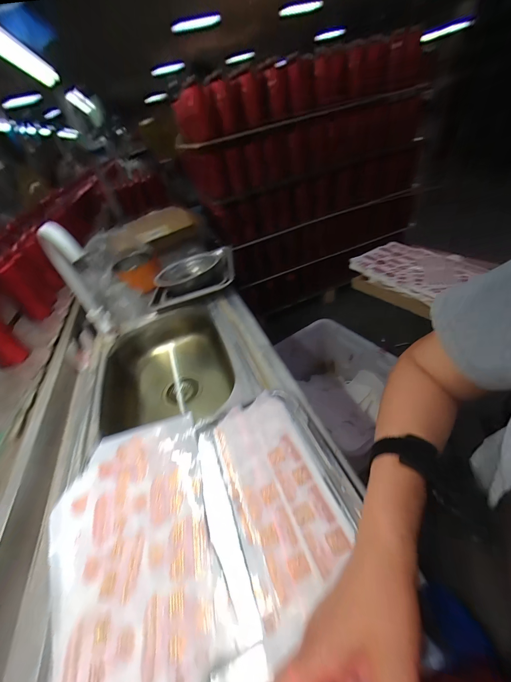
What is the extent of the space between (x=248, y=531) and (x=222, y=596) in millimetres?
66

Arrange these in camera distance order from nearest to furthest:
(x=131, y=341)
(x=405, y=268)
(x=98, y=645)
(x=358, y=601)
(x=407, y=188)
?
1. (x=358, y=601)
2. (x=98, y=645)
3. (x=131, y=341)
4. (x=405, y=268)
5. (x=407, y=188)

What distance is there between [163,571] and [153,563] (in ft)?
0.059

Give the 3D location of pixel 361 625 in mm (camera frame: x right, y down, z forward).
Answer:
(70, 186, 180)

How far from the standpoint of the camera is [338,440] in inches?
43.39

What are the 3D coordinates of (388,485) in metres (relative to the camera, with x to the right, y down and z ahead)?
(0.119, 0.130, 0.247)

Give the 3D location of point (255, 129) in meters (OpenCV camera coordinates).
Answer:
(0.001, -1.028, 1.344)

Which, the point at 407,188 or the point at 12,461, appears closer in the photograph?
the point at 12,461

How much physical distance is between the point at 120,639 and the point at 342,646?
10.25 inches

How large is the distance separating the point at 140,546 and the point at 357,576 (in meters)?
0.293

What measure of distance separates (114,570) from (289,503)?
0.233 meters

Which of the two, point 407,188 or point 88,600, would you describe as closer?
point 88,600

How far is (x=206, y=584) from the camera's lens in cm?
31.8

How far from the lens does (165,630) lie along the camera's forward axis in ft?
0.952

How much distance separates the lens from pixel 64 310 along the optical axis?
36.48 inches

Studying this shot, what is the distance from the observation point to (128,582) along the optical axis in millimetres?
333

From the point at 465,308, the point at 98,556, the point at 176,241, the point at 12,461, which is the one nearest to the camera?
the point at 465,308

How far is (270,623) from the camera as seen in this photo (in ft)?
0.870

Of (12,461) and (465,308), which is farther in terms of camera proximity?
(12,461)

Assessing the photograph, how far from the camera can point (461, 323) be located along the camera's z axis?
0.819 ft

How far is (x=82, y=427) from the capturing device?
0.557m

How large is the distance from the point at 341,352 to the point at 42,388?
42.77 inches

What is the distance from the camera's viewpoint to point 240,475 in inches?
15.42
